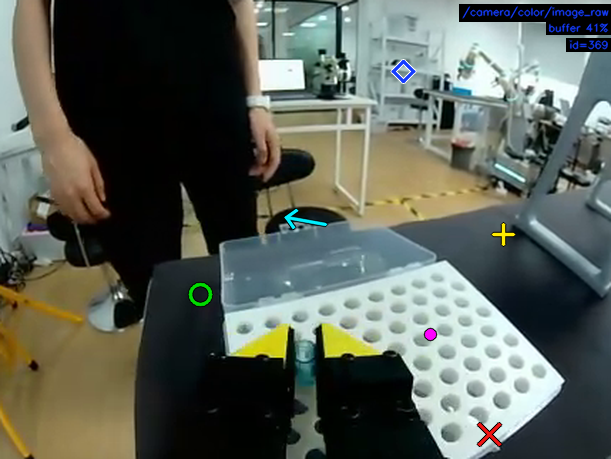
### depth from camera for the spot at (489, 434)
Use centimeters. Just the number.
7.7

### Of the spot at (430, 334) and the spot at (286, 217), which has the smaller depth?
spot at (430, 334)

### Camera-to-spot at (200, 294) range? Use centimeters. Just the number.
24.3

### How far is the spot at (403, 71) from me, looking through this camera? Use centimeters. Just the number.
410.0

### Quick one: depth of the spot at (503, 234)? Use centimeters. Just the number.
31.9

